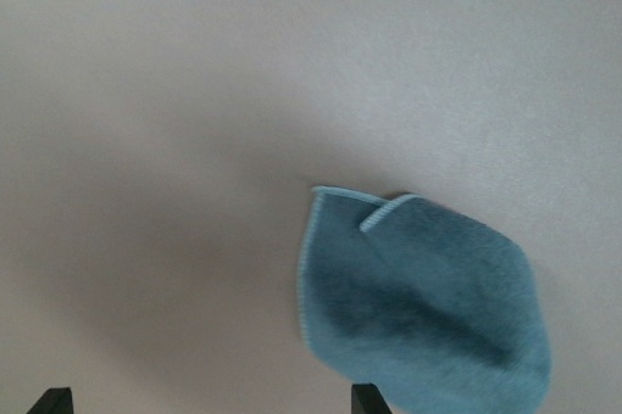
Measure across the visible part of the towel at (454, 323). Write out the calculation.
Real size ≈ 17.1 cm
Endpoints: (304, 238), (549, 377)
Size in the image = sqrt((549 - 304)^2 + (377 - 238)^2) = 282 px
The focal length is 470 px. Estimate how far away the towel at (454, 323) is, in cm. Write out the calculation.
Depth = focal length * real size / size in the image = 470 * 17.1 / 282 = 28.5 cm
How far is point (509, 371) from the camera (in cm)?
26.2
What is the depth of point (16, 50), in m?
0.389
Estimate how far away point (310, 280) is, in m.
0.354
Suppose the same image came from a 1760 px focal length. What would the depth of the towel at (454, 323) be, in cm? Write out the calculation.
Depth = focal length * real size / size in the image = 1760 * 17.1 / 282 = 106.7 cm
